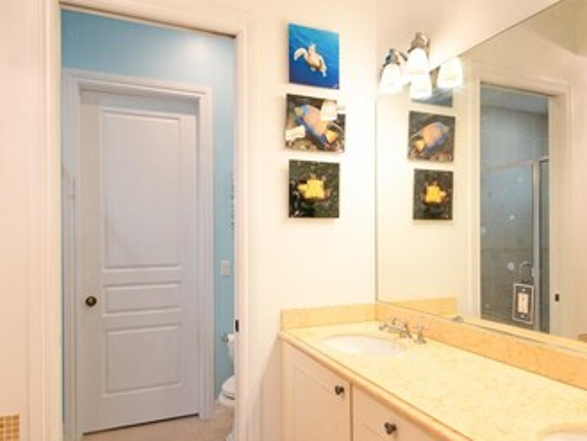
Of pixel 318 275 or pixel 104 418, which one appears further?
pixel 104 418

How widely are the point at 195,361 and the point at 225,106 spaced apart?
1.82m

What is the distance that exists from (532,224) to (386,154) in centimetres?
83

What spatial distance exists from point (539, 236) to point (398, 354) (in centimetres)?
70

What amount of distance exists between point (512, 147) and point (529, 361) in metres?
0.77

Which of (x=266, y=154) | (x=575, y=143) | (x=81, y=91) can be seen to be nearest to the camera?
(x=575, y=143)

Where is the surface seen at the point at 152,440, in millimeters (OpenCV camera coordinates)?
(-898, 1384, 2410)

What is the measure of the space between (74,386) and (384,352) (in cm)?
193

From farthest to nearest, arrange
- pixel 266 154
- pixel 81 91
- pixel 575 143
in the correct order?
1. pixel 81 91
2. pixel 266 154
3. pixel 575 143

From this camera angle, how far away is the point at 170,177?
2.68 m

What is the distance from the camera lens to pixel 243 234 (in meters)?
1.81

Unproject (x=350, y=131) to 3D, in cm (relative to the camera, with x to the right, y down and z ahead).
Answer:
(29, -46, 207)

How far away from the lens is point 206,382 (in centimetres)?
271

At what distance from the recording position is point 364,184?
210cm

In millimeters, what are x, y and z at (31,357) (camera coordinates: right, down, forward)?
(-1011, 528, 1452)

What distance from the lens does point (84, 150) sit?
8.06ft

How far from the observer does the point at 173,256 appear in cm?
270

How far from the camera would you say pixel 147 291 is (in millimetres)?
2628

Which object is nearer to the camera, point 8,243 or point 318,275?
point 8,243

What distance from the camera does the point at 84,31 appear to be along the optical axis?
2409 mm

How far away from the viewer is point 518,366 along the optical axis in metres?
1.41

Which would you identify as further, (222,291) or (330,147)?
(222,291)

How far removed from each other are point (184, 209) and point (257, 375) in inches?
52.4
